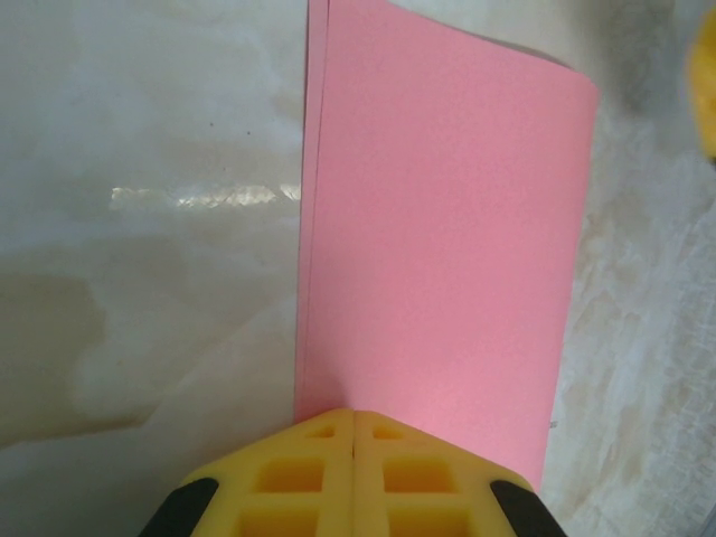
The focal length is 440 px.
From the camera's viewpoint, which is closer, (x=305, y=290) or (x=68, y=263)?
(x=68, y=263)

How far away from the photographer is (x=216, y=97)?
65 mm

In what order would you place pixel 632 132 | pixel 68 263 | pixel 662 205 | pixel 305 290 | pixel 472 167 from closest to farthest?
pixel 68 263
pixel 305 290
pixel 472 167
pixel 632 132
pixel 662 205

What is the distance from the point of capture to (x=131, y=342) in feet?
0.210

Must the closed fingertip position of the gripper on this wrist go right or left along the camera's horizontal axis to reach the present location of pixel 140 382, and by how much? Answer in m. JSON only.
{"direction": "left", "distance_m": 0.033}

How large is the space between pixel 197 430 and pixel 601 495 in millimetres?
211

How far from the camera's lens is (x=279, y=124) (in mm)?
72

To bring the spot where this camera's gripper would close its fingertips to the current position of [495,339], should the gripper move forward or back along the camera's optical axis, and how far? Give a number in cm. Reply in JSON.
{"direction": "forward", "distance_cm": 3.0}

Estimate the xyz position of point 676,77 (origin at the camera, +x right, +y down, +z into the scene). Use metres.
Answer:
(0.127, -0.076, 0.169)

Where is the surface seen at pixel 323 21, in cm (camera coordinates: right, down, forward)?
(-0.5, -4.2, 7.3)

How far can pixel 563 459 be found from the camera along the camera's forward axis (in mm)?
170

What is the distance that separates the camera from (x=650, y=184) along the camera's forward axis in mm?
173

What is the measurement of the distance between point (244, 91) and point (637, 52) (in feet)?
0.472

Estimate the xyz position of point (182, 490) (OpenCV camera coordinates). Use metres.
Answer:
(-0.023, 0.031, 0.061)

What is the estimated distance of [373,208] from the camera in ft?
0.287

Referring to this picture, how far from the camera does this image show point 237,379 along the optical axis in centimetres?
7.6

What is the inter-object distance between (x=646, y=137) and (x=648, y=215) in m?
0.033

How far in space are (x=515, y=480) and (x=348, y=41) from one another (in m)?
0.076

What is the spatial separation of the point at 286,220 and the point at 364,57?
0.033 metres

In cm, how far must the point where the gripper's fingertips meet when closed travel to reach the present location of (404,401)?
1.6

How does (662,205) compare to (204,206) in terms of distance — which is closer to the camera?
(204,206)

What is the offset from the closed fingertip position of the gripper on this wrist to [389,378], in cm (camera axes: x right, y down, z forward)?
(0.8, -1.0, 0.6)

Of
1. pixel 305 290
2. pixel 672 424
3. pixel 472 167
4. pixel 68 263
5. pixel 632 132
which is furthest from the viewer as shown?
pixel 672 424

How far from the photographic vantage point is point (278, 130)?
2.84 inches

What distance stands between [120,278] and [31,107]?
2.3 cm

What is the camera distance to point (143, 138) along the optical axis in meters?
0.060

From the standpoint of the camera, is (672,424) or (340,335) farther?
(672,424)
